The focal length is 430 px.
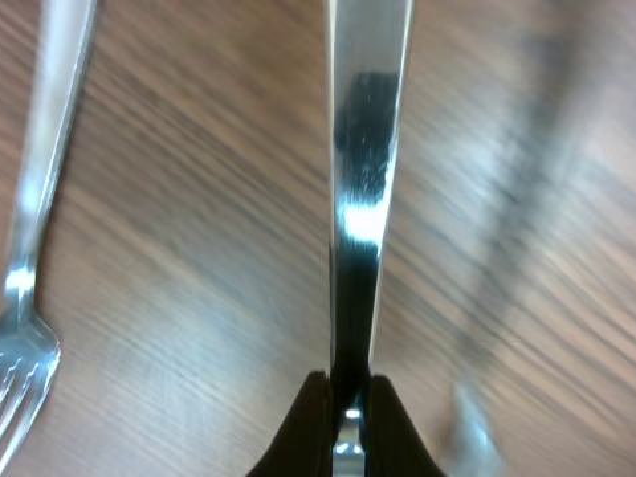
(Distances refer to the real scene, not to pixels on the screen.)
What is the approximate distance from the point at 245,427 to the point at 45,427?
7.7cm

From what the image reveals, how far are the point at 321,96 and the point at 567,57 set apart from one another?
0.237ft

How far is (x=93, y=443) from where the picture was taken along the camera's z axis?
6.72 inches

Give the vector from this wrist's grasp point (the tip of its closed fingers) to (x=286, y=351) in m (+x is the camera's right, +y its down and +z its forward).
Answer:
(-0.017, 0.006, 0.057)

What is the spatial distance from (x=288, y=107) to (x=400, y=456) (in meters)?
0.100

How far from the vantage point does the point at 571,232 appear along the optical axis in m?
0.131

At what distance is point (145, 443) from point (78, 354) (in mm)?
42

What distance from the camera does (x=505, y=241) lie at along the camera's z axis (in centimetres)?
13.4

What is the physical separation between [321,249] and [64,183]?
0.084 meters

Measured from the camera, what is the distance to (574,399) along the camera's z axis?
0.485 feet

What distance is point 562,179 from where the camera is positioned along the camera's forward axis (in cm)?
12.7

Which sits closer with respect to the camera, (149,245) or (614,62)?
(614,62)

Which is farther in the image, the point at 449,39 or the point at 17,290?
the point at 17,290

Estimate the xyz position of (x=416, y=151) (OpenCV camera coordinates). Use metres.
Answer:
(0.030, -0.026, 0.129)

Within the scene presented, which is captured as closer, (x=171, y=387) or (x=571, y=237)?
(x=571, y=237)

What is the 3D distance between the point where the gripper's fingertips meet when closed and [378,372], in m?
0.060

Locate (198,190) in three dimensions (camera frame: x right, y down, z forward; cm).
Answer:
(-3.7, -1.5, 13.9)

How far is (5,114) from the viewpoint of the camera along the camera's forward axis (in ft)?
0.452

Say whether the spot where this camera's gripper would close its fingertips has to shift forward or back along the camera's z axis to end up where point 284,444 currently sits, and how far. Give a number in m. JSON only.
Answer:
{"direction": "back", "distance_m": 0.031}

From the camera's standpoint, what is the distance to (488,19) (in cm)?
11.7

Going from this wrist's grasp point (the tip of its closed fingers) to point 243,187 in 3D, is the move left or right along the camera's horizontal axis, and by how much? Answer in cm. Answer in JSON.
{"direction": "left", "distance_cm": 3.0}

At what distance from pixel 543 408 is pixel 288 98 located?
140mm

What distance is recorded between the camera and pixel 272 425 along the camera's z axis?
6.36 inches

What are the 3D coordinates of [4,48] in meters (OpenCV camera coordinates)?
(-0.091, -0.055, 0.132)

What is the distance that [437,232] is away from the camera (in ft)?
0.445
